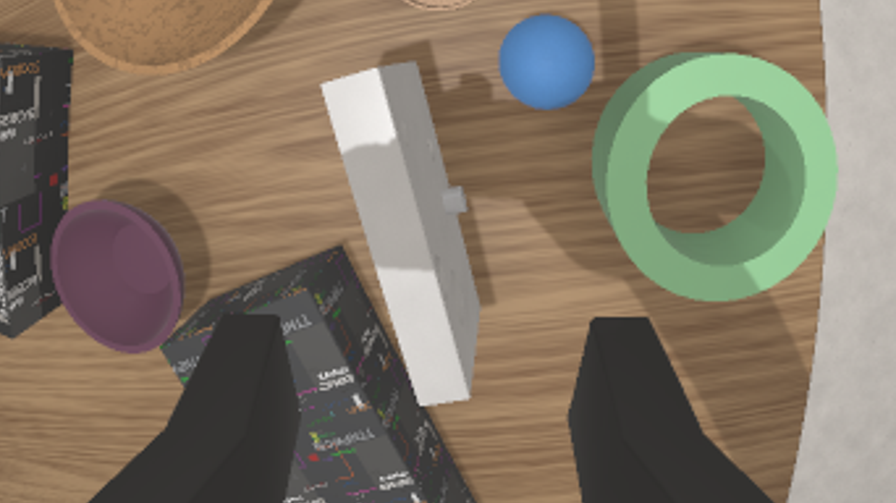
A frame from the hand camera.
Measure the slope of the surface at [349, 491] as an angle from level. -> 0 deg
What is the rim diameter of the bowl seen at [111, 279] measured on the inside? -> 8.1 centimetres
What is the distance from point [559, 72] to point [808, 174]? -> 12.0 centimetres
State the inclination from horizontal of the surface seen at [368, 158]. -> 0 deg
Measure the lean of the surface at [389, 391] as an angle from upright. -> 0 deg
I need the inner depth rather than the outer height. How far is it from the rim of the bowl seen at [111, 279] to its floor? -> 3.3 centimetres
